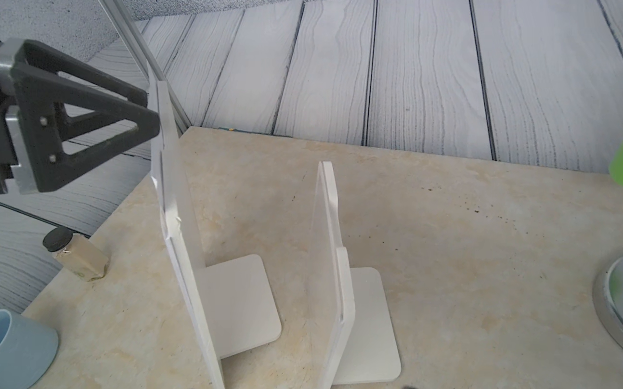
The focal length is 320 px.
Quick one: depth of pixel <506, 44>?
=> 0.453 m
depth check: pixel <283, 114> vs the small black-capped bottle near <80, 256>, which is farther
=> pixel <283, 114>
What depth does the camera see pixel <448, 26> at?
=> 0.477 m
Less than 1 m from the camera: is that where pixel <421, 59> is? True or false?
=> true
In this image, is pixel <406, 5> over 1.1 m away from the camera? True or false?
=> false
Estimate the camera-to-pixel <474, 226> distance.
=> 0.477 m
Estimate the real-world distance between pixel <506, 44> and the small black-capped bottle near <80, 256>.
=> 0.718 m
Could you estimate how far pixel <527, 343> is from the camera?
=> 0.370 m
